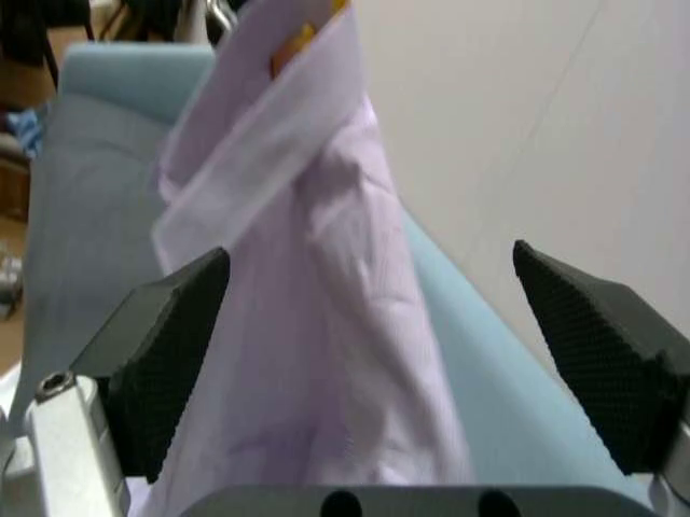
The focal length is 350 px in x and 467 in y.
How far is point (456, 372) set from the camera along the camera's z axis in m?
0.695

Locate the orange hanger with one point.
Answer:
(297, 40)

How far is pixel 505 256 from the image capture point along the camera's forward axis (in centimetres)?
70.1

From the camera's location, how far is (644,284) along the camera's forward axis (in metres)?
0.537

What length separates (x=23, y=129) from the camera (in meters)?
1.234

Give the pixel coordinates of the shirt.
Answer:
[313,323]
